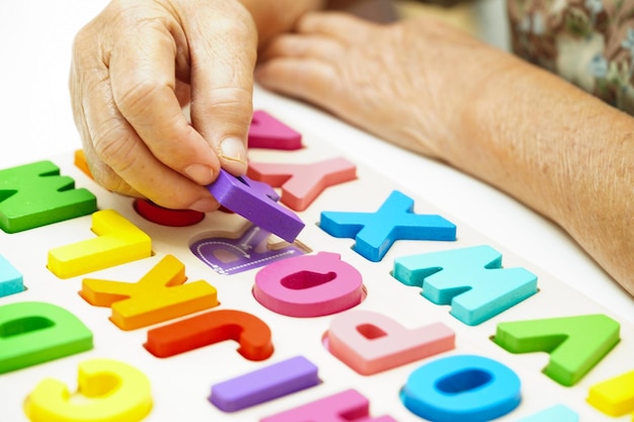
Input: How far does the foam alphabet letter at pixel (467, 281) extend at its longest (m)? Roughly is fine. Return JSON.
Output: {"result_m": 0.05}
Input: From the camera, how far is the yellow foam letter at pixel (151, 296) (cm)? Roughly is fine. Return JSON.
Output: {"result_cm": 48}
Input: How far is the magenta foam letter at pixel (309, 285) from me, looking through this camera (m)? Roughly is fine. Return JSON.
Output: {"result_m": 0.51}
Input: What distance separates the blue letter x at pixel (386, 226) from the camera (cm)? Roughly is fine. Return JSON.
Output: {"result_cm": 53}
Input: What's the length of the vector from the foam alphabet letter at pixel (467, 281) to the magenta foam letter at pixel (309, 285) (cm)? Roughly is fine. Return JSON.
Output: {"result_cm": 5}
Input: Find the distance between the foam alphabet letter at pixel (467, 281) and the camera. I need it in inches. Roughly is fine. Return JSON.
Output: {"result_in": 20}
